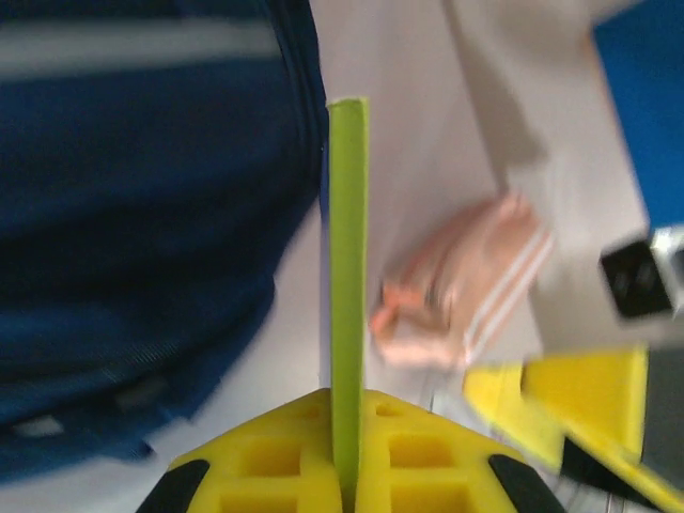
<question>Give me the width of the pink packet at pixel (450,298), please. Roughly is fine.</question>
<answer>10 centimetres</answer>
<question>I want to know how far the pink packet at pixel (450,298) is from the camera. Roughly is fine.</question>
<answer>32 centimetres</answer>
